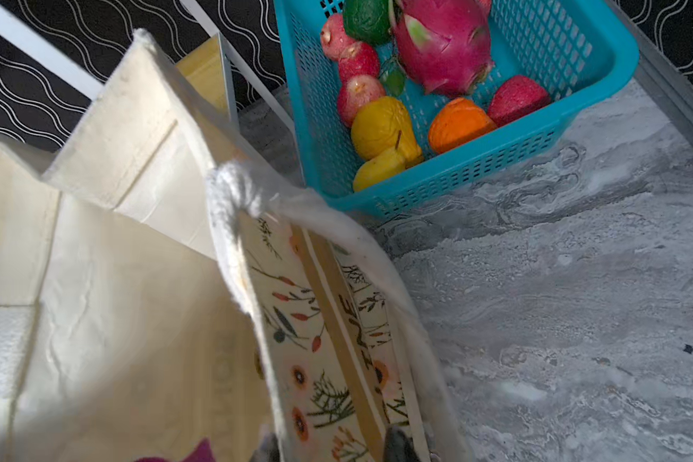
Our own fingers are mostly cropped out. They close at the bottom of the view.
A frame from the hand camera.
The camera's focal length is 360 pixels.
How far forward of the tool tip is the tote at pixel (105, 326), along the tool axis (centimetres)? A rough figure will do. Close to 10 centimetres.
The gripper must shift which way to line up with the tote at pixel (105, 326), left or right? That's left.
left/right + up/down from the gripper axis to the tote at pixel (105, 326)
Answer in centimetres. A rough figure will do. Move the gripper 12 centimetres to the left and 4 centimetres down.
